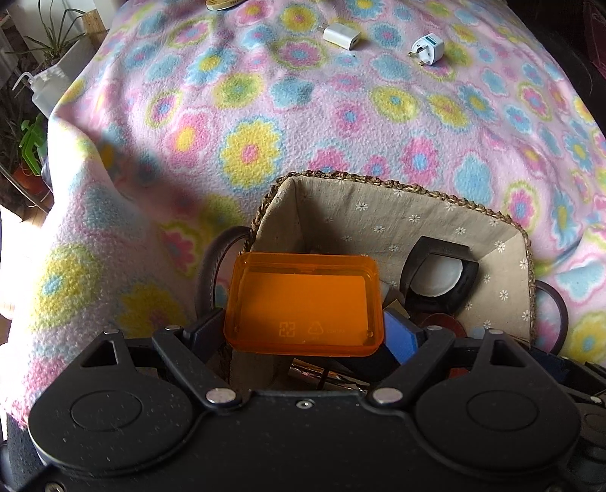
What is the longest measurement of the orange translucent tray? I need it in cm. about 7.7 cm
the depth at the orange translucent tray? I need it in cm. about 14.1 cm
